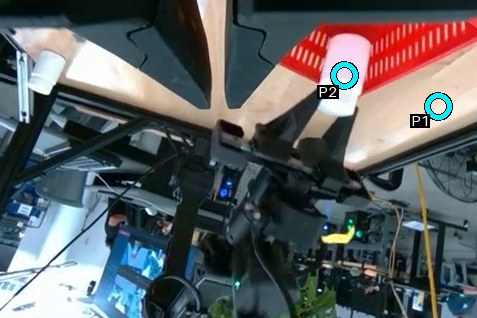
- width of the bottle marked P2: 4.0 centimeters
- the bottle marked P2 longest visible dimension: 7.7 centimeters
